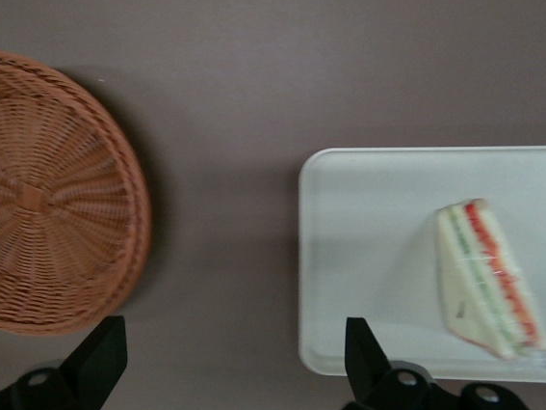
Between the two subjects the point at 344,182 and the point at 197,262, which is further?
the point at 197,262

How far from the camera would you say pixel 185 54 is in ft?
1.22

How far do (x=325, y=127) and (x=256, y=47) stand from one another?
104 mm

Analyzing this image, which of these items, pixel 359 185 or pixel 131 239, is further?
pixel 359 185

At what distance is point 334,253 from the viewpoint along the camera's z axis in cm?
41.3

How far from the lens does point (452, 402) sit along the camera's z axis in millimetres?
101

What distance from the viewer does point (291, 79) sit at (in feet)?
1.22

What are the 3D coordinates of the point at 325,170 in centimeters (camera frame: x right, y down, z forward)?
(5.5, -3.6, 39.0)

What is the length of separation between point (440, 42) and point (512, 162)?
5.48 inches

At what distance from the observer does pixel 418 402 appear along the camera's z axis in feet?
0.31

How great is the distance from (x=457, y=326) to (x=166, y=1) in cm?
45.2

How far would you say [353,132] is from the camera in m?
0.38

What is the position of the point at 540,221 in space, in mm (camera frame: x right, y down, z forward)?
(276, 17, 388)

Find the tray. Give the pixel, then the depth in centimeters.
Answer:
(369, 255), 41.1 centimeters

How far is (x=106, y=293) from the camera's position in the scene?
38.9 cm

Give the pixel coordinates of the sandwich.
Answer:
[486,279]

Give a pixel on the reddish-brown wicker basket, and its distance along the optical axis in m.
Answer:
(41, 192), 0.406 m

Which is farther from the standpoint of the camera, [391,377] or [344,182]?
[344,182]

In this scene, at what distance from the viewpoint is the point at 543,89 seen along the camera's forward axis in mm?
358

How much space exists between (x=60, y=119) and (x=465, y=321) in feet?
1.53
